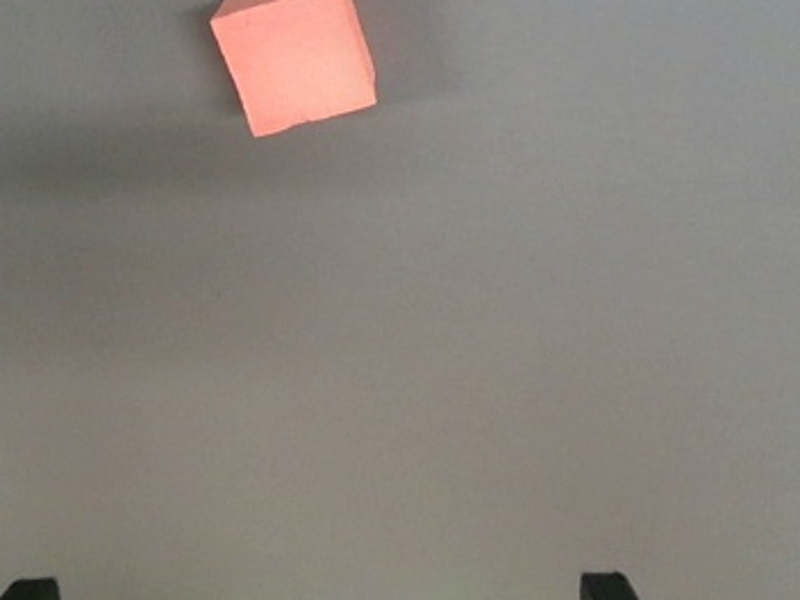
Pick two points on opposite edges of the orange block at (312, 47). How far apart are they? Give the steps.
Real span: about 6.5 cm
Edge pixels: (230, 72), (363, 32)
Span in the image = sqrt((363 - 230)^2 + (72 - 32)^2) = 139 px
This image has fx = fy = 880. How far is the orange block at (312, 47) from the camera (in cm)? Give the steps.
Depth = focal length * real span / span in the image = 880 * 6.5 / 139 = 41.2 cm
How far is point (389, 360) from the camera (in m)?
0.552
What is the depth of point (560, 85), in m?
0.472
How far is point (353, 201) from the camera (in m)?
0.503
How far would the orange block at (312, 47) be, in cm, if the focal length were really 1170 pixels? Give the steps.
Depth = focal length * real span / span in the image = 1170 * 6.5 / 139 = 54.7 cm
